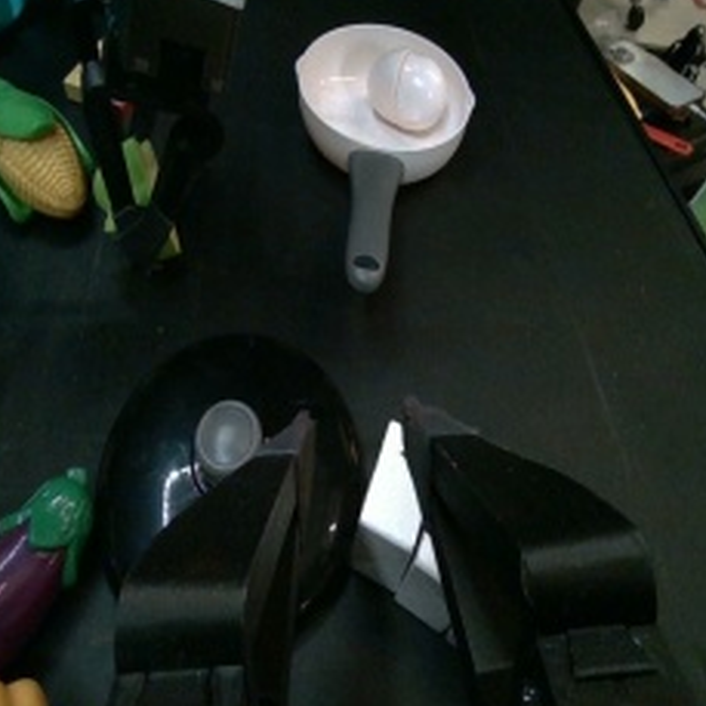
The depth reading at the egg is 32.3cm.
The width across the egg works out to 5.0cm.
